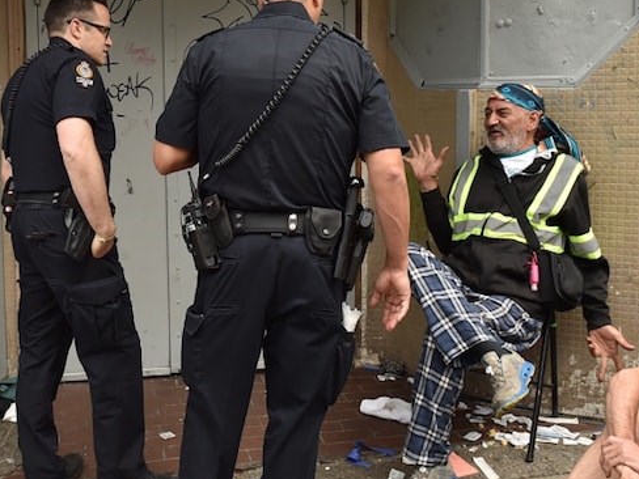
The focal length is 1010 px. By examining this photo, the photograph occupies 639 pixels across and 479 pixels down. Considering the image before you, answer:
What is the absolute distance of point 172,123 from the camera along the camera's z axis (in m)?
3.11

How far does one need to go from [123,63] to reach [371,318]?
6.20ft

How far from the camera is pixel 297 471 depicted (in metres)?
3.15

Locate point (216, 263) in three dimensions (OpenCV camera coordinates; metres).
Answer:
(-0.31, 0.07, 3.05)

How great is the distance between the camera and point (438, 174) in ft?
15.9

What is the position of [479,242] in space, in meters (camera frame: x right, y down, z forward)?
(0.68, 0.01, 4.25)

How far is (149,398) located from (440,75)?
2186mm

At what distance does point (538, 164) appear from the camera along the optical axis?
4.29m

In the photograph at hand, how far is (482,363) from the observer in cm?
380

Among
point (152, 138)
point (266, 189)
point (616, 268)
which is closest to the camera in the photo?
point (266, 189)

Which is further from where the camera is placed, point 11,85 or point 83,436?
point 83,436

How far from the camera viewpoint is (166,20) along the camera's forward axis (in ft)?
17.3

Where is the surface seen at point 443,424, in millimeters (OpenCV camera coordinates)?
(476, 713, 3837)

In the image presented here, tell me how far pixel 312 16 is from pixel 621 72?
1837 mm

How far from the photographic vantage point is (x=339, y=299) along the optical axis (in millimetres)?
3147

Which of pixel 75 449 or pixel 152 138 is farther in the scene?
pixel 152 138

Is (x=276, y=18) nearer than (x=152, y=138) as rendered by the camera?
Yes

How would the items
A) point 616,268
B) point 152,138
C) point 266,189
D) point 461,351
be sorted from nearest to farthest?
point 266,189
point 461,351
point 616,268
point 152,138

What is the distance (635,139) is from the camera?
174 inches

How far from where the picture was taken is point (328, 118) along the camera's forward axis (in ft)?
9.93

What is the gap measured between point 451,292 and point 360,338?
1.68 meters

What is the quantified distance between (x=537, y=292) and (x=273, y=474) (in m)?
1.54

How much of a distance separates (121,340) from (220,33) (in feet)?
4.35
